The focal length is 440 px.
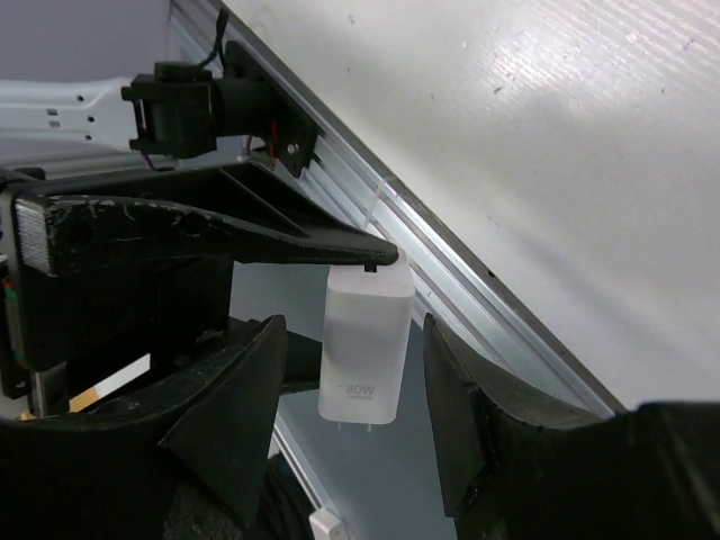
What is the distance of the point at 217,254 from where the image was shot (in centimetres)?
15.3

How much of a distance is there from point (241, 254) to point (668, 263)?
0.232 meters

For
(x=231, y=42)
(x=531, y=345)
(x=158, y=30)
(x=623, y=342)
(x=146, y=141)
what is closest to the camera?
(x=623, y=342)

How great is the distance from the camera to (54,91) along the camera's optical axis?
0.388 meters

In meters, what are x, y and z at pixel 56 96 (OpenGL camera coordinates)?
(-0.277, 0.153, -0.388)

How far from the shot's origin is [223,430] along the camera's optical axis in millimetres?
87

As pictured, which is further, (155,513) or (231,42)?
(231,42)

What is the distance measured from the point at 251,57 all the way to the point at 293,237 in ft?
1.399

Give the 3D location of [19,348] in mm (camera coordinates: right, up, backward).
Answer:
(-108, -25, -135)

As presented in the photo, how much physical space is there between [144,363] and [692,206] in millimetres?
279

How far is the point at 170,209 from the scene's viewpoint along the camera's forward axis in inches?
5.43

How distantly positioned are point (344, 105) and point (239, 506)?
1.260 ft

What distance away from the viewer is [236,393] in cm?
9.5

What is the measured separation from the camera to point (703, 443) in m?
0.032

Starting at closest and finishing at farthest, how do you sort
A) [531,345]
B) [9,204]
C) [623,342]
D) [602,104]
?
[9,204]
[602,104]
[623,342]
[531,345]

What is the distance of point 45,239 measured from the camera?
0.115 meters

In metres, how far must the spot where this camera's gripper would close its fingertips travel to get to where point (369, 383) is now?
0.029

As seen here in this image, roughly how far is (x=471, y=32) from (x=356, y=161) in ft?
0.528

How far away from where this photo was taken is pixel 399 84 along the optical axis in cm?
36.1

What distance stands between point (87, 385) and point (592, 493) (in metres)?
0.183

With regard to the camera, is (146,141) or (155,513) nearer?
(155,513)

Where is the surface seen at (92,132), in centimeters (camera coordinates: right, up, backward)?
(-25.7, 12.6, -40.6)

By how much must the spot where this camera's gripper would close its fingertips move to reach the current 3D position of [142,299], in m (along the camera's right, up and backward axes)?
(-0.083, 0.006, -0.022)

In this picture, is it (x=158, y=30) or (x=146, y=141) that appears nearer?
(x=146, y=141)

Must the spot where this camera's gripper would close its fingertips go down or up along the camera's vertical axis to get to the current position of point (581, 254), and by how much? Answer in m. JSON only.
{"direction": "up", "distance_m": 0.027}

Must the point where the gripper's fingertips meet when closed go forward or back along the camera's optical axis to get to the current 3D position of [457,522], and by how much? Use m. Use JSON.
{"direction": "back", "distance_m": 0.062}

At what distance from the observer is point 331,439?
2.075 feet
